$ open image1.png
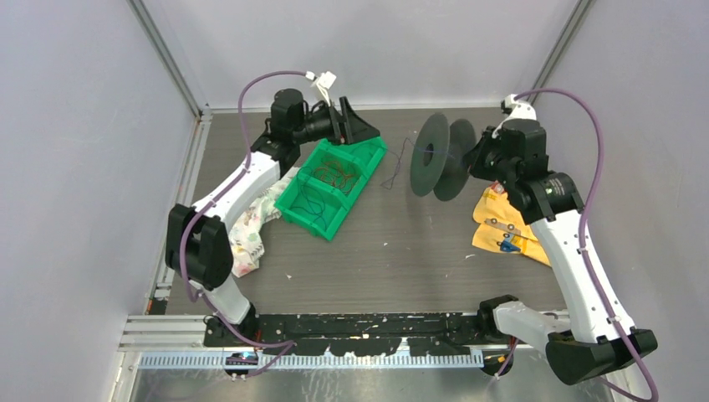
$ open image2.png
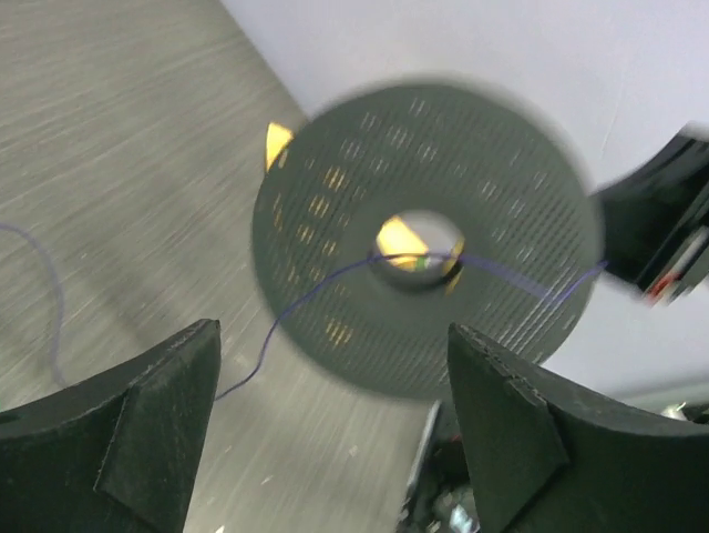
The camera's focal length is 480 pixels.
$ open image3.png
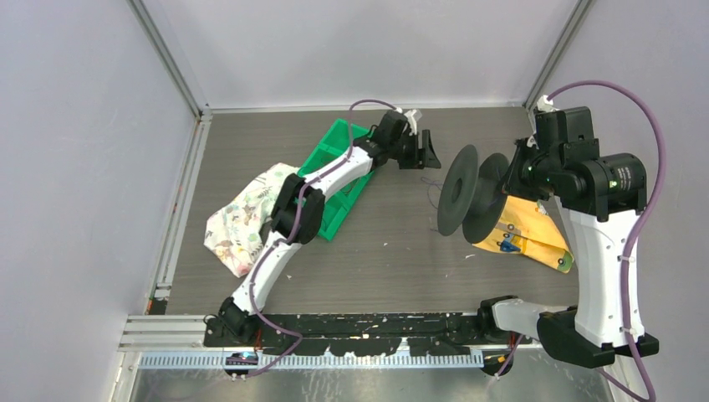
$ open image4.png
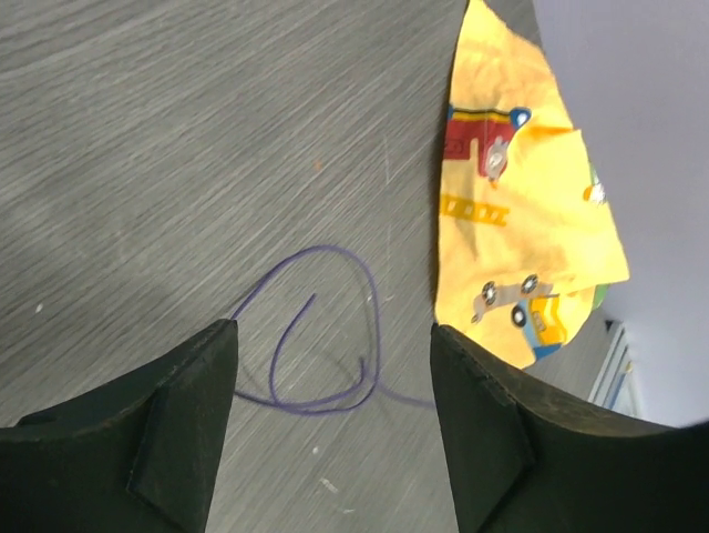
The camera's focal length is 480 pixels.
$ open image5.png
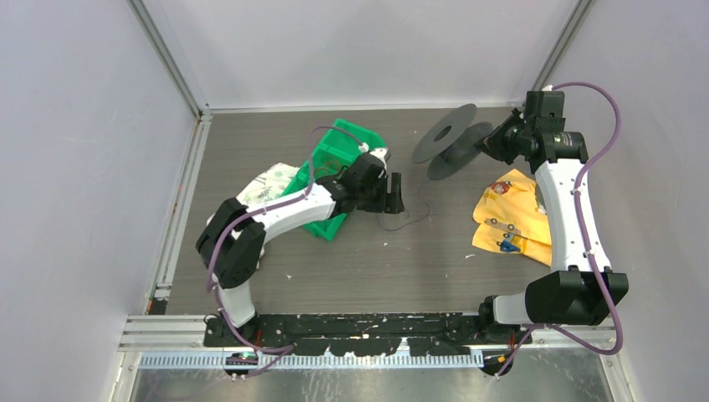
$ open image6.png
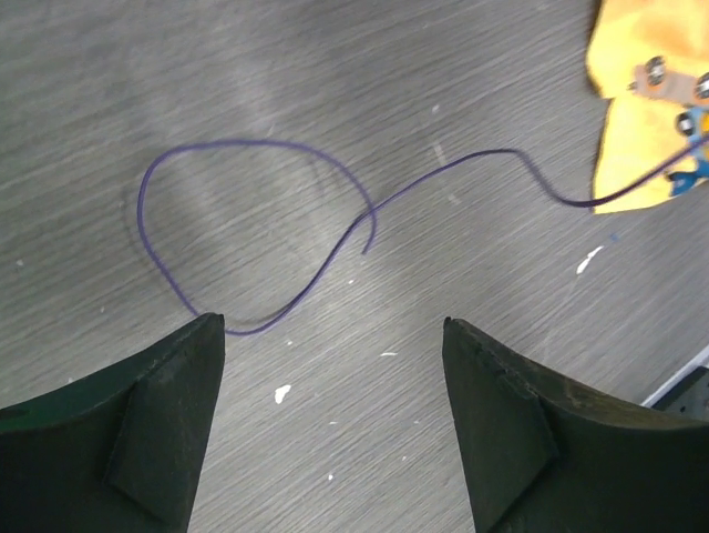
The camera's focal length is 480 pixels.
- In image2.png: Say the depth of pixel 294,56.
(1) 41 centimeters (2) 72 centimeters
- (2) 72 centimeters
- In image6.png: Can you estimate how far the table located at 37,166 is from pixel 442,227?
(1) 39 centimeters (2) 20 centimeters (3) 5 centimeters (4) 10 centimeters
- (2) 20 centimeters
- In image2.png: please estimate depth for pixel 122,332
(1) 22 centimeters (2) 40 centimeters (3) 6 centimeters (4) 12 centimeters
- (2) 40 centimeters
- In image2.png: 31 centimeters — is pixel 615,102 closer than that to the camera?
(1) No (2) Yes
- (1) No
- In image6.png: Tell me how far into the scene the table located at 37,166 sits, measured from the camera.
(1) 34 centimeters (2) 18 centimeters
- (2) 18 centimeters
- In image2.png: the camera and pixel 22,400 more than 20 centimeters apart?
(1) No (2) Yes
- (2) Yes
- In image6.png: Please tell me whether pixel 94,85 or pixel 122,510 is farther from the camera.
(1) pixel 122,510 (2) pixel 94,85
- (2) pixel 94,85
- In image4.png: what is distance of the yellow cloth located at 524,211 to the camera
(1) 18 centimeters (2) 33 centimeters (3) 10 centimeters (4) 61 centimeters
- (2) 33 centimeters
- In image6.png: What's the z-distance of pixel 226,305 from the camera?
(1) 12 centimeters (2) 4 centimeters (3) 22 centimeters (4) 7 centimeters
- (3) 22 centimeters
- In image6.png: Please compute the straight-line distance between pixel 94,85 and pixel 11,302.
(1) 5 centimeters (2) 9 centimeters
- (2) 9 centimeters
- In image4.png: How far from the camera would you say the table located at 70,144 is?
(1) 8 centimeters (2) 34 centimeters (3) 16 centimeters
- (3) 16 centimeters
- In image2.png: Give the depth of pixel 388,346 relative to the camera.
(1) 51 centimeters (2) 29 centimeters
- (2) 29 centimeters
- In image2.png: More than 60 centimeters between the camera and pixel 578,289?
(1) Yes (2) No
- (2) No
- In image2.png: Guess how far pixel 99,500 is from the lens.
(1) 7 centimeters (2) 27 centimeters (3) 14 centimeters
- (1) 7 centimeters
